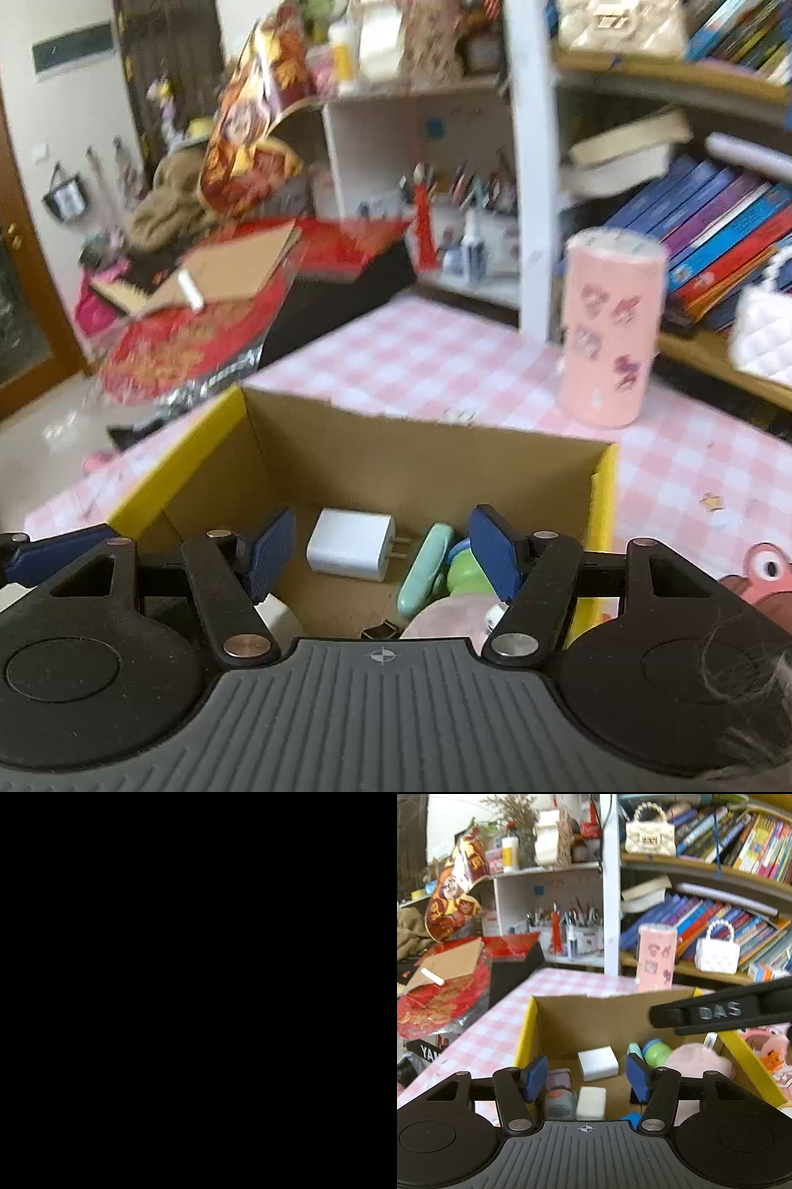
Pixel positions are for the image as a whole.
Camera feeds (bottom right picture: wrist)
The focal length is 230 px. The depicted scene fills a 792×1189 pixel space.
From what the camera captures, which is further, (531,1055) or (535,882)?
(535,882)

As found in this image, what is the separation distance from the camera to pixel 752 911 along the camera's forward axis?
19.35 inches

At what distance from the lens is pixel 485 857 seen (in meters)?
0.641

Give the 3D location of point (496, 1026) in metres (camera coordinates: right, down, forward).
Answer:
(-0.193, 0.068, 0.414)

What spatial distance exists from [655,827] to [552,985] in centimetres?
47.3

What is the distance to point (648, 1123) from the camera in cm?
5.9

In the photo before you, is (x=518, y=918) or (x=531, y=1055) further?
(x=518, y=918)

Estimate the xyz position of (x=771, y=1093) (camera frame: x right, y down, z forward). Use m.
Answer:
(0.164, 0.090, 0.144)

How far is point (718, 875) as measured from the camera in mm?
415

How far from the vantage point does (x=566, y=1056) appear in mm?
336

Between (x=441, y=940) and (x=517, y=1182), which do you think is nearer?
(x=517, y=1182)

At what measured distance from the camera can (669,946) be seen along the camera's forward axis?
439mm

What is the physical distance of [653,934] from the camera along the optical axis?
17.01 inches

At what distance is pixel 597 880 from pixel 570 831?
281 millimetres

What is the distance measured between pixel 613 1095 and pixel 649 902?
0.470 metres

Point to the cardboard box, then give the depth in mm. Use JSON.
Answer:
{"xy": [604, 1012], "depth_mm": 307}

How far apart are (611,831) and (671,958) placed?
33.7 cm

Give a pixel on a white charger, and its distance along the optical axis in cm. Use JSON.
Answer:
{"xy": [597, 1062], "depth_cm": 30.1}

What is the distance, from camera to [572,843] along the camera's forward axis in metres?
0.548
